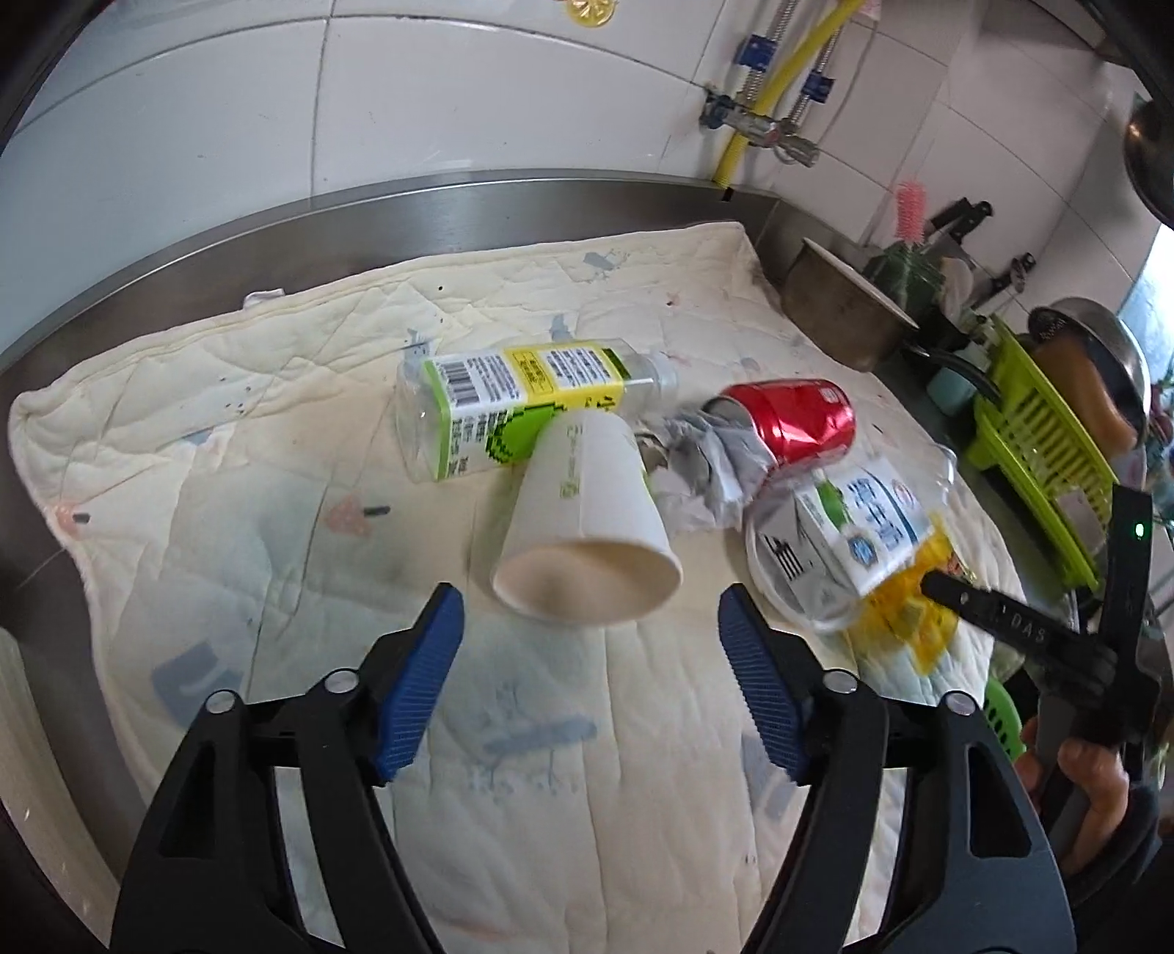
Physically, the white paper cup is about 0.092 m in length.
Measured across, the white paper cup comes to 0.062 m.
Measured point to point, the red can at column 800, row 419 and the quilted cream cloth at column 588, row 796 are 0.232 m apart.
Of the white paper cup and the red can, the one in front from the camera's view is the white paper cup.
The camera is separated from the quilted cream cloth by 0.150 m.
